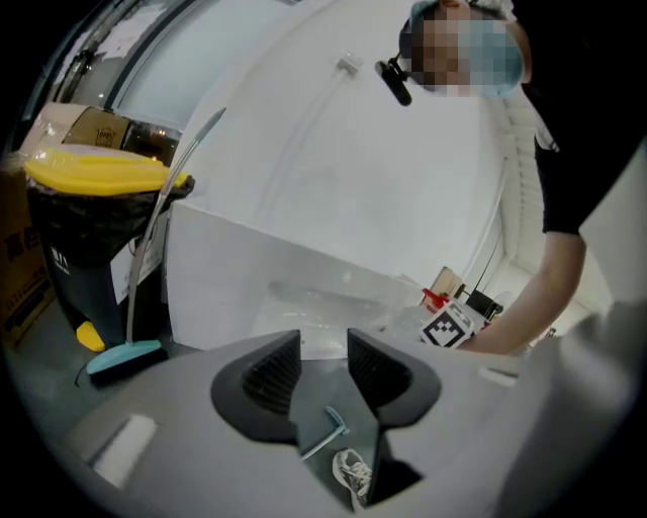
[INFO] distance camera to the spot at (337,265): 45.8 centimeters
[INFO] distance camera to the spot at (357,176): 53.8 centimeters
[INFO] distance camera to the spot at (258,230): 33.5 centimeters
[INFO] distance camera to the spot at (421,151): 58.0 centimeters
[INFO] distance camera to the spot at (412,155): 57.6 centimeters
